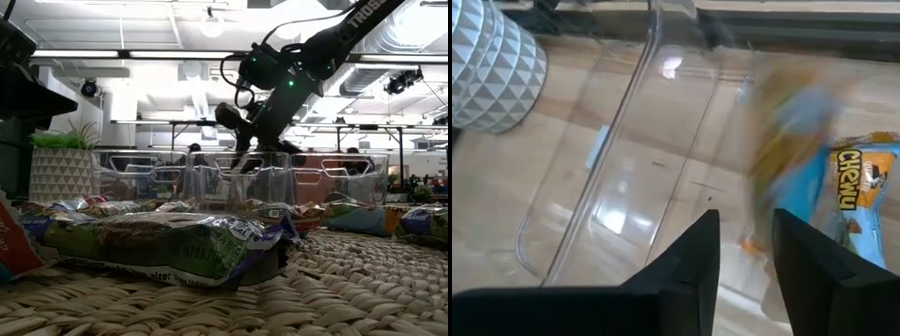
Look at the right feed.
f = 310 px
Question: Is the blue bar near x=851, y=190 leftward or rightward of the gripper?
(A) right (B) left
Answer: A

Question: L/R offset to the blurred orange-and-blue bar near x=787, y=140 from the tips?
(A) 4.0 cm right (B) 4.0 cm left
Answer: A

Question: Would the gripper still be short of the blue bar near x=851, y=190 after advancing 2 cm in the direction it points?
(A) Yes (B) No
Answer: A

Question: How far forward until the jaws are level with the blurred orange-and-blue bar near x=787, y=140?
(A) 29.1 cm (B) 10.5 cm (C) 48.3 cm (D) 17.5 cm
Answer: B

